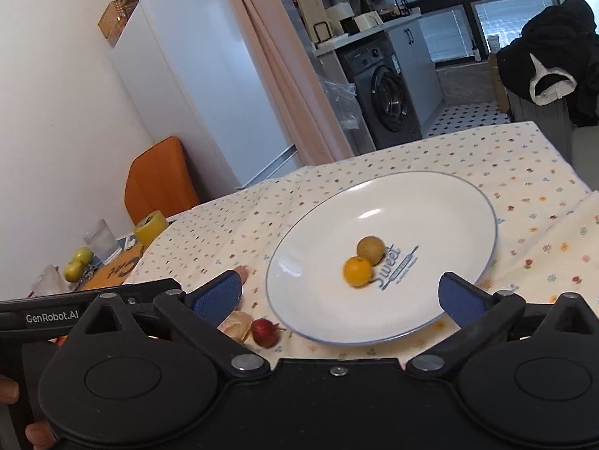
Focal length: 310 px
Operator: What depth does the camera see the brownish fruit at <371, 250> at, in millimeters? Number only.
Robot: 271
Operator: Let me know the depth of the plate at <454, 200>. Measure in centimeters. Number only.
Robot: 27.3
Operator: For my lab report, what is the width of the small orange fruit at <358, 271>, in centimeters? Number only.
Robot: 2.7
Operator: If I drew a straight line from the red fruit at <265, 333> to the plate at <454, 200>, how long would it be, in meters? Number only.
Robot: 0.206
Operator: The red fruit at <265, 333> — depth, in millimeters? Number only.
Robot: 238
